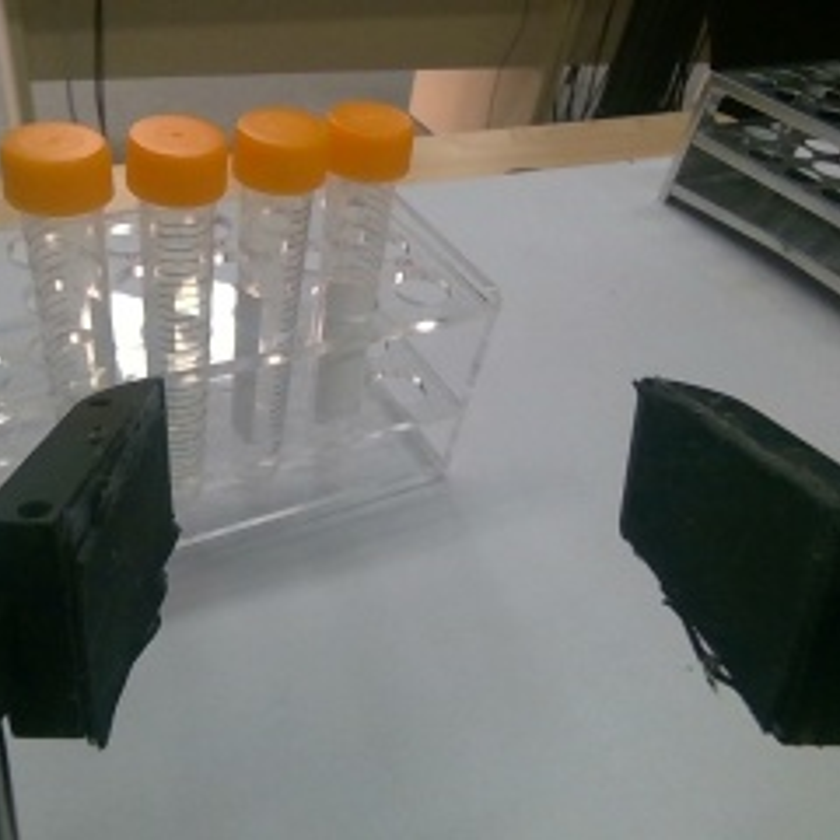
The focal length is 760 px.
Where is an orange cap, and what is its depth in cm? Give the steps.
Position in the image: (57, 152)
Endpoints: (1, 169), (110, 169)
Size in the image = 110 - 1 = 109 px
True size ≈ 2.0 cm
Distance from the camera = focal length × true size / size in the image = 760 × 2.0 / 109 = 13.9 cm
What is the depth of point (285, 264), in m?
0.179
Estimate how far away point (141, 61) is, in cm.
138.3
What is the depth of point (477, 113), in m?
1.981
